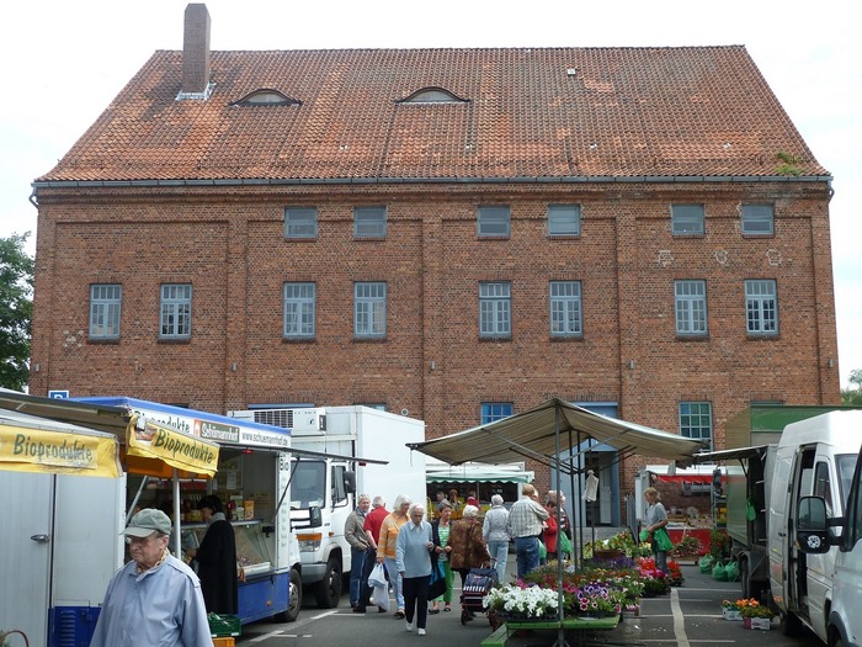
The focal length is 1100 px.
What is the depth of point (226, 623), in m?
10.836
